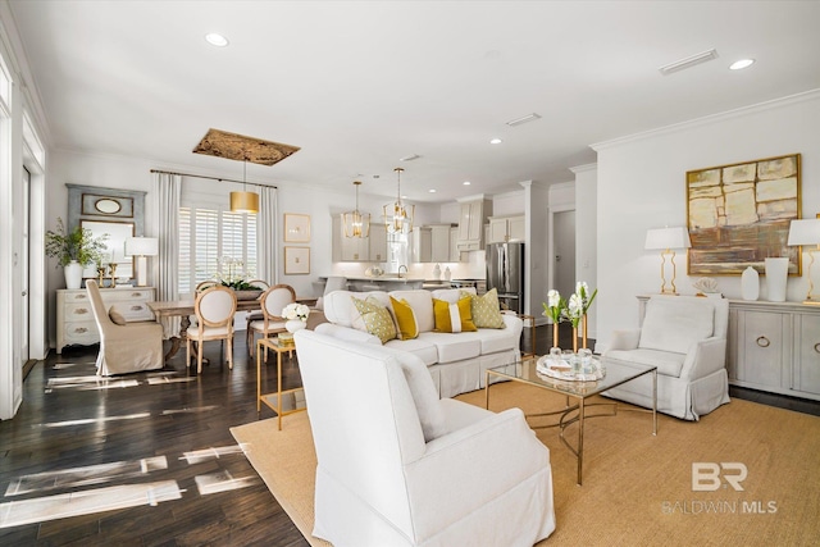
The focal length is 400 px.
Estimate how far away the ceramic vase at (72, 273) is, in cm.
553.5
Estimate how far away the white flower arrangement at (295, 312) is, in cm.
330.5
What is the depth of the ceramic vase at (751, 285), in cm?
401.6
